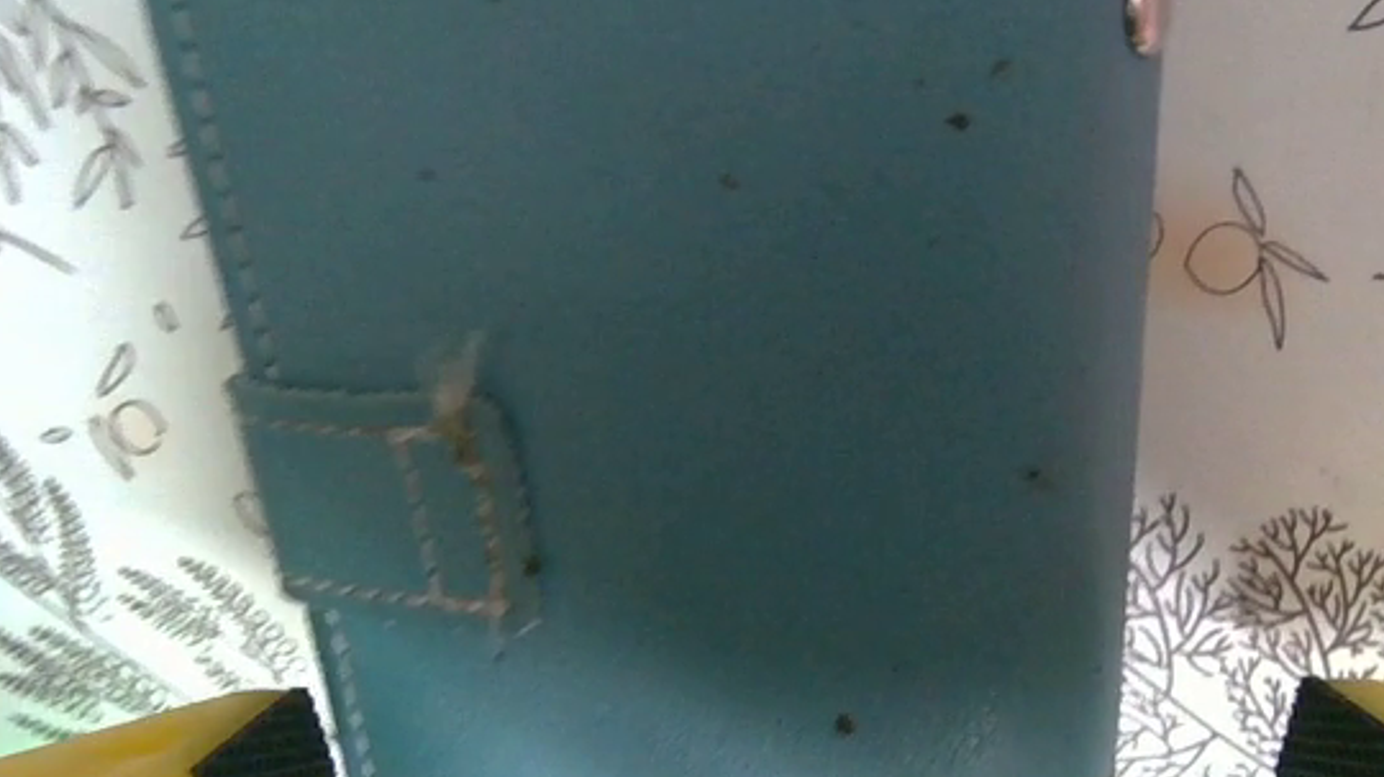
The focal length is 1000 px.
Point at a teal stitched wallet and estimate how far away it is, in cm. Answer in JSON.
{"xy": [721, 119], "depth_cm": 7.2}
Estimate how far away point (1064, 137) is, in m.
0.069
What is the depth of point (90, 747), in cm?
7.8
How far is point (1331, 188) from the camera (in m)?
0.088
